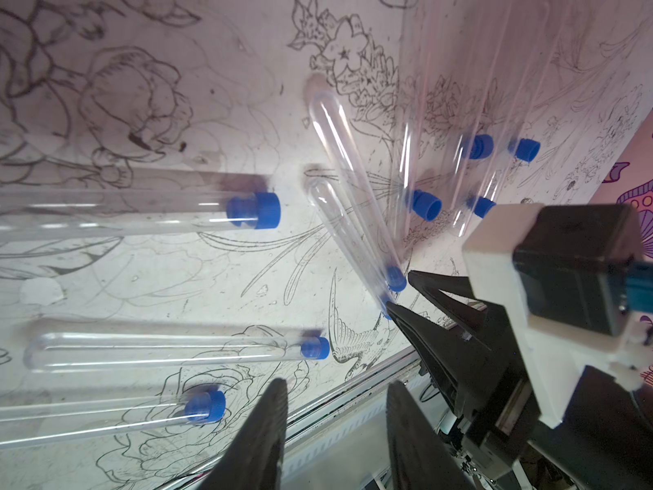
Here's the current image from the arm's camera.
| measured depth of point [522, 291] | 96 millimetres |
| depth reading for point [389, 361] | 338 millimetres |
| distance point [553, 335] to point [356, 179] | 110 millimetres |
